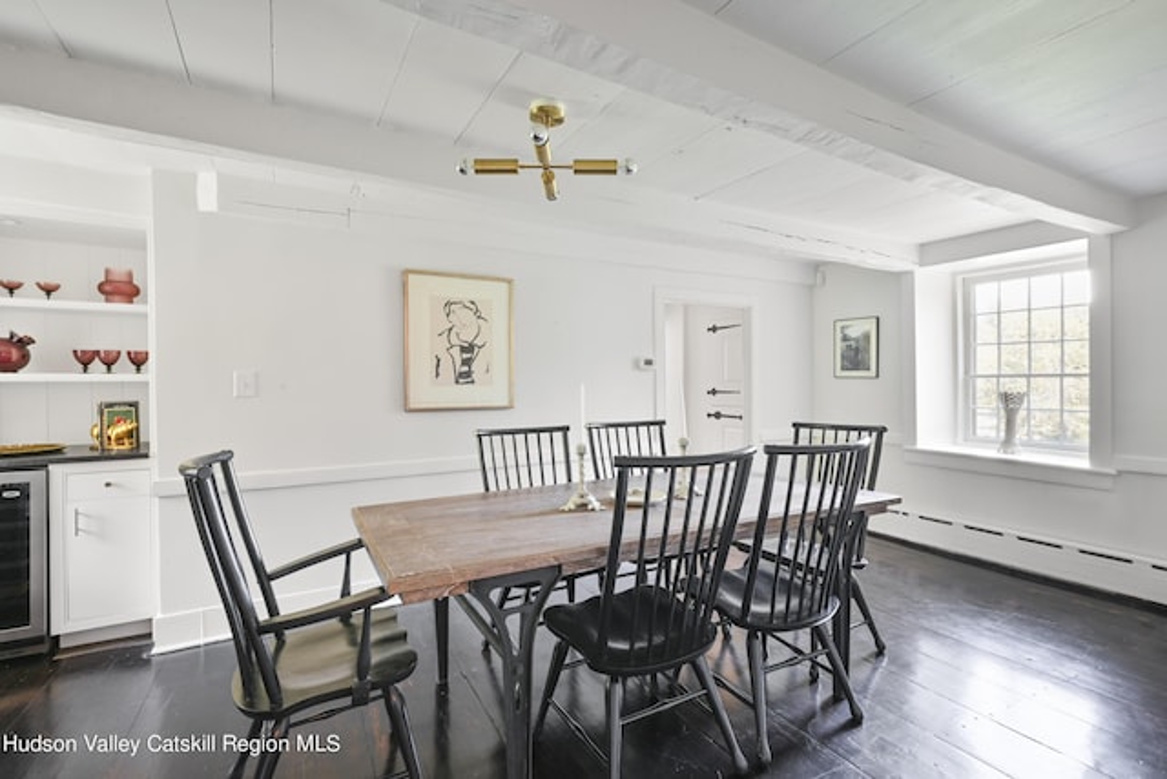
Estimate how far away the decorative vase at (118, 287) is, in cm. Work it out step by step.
Edge pixels: (97, 287), (140, 287)
Actual size ≈ 22.6 cm
Apparent size = 140 − 97 = 43 px
Focal length ≈ 560 px
Distance from the camera = focal length × actual size ÷ apparent size = 560 × 22.6 ÷ 43 = 294.3 cm
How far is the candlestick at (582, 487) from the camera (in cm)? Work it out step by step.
Edge pixels: (583, 444), (566, 511)
Actual size ≈ 28.1 cm
Apparent size = √((583 − 566)² + (511 − 444)²) = 69 px
Distance from the camera = focal length × actual size ÷ apparent size = 560 × 28.1 ÷ 69 = 228.1 cm
